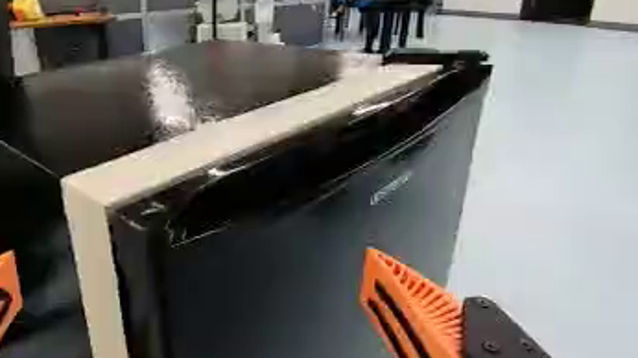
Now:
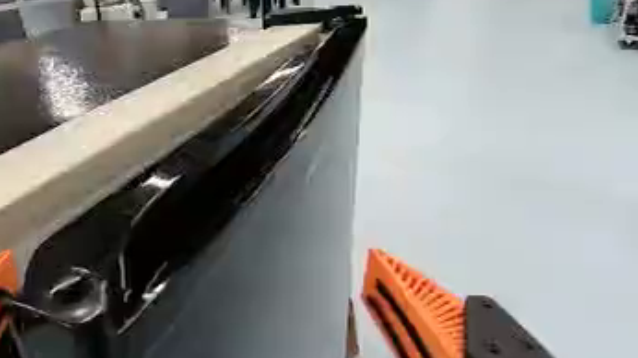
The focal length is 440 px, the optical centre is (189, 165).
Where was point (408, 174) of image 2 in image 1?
[522, 234]
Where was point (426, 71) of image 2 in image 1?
[562, 125]
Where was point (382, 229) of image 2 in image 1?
[482, 288]
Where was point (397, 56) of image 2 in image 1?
[528, 104]
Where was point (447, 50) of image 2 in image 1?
[590, 105]
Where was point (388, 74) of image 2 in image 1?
[514, 123]
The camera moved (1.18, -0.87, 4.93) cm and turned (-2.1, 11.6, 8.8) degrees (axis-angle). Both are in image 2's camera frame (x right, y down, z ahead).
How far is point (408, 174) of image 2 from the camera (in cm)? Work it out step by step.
Same point in image 1: (522, 234)
Lens distortion: small
With the camera's turn undone = (522, 234) rotated by (2.1, -11.6, -8.8) degrees = (403, 171)
Shift in x = 403 - 408 = -5 px, too small to triangulate
Estimated depth ~ 168.9 cm
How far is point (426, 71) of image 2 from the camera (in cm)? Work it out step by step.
Same point in image 1: (562, 125)
Lens distortion: small
With the camera's turn undone = (562, 125) rotated by (2.1, -11.6, -8.8) degrees = (422, 72)
Shift in x = 422 - 426 = -4 px, too small to triangulate
Estimated depth ~ 277.7 cm
